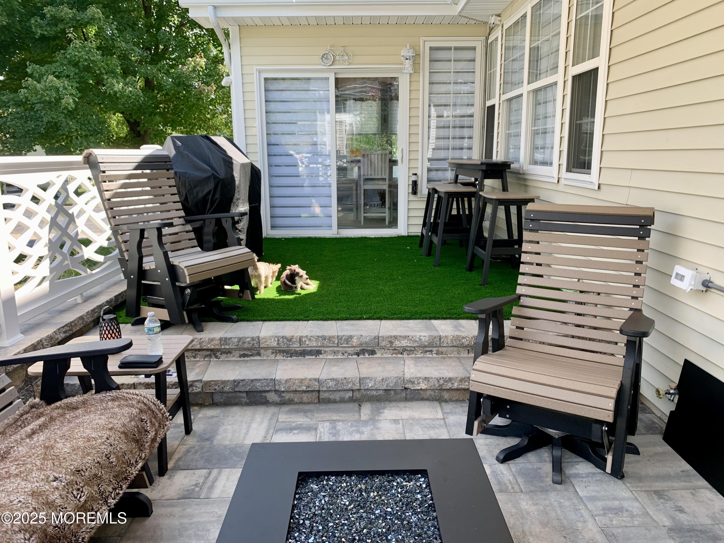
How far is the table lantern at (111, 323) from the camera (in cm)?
249.1
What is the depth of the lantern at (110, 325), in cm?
249.1
